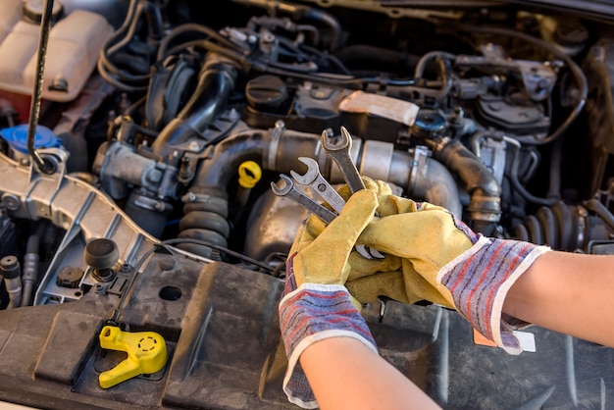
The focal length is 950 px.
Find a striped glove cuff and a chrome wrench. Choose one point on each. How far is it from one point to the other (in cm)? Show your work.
Striped glove cuff: at (489, 284), depth ≈ 101.1 cm
Chrome wrench: at (328, 196), depth ≈ 110.7 cm
Gap across the image ≈ 19.5 cm
Depth gap = 110.7 − 101.1 = 9.6 cm
Distance = √(gap across the image² + depth gap²) = √(19.5² + 9.6²) = 21.7 cm
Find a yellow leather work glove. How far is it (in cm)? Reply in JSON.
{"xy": [322, 289], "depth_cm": 101.7}
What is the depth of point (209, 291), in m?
1.18
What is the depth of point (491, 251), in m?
1.03
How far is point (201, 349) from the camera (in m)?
1.12
